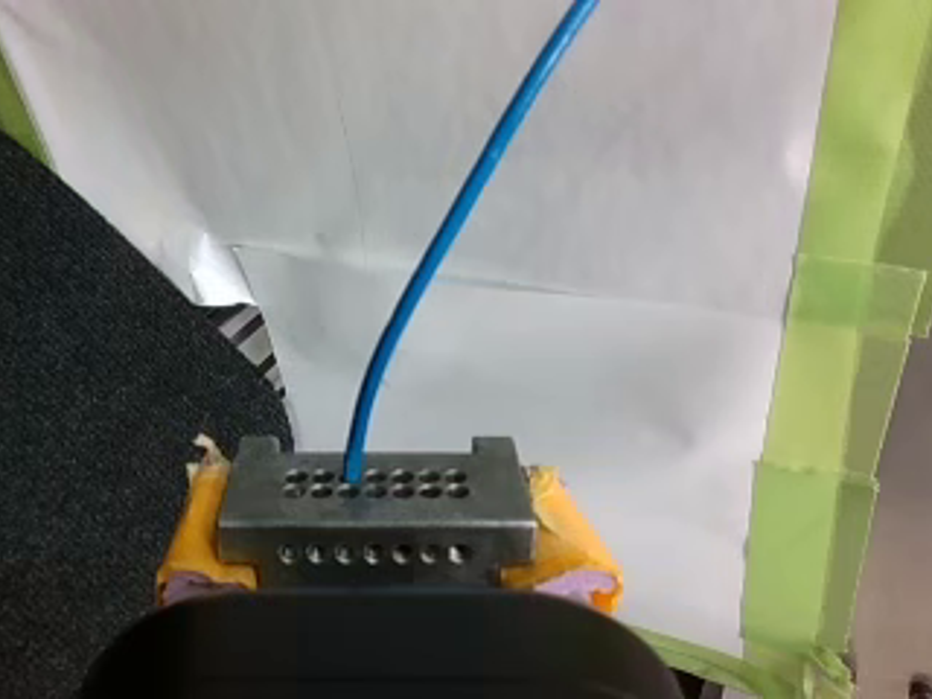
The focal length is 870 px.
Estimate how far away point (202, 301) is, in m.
0.49
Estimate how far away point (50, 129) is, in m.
0.46
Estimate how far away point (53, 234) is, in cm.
46.4
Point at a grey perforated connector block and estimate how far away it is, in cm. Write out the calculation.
Pixel: (429, 525)
Edge pixels: (222, 512), (531, 512)
Size in pixels = 531 - 222 = 309 px
Real size: about 4.1 cm
Distance = focal length * real size / size in pixels = 870 * 4.1 / 309 = 11.5 cm
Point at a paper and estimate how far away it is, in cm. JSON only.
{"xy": [624, 385], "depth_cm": 36.4}
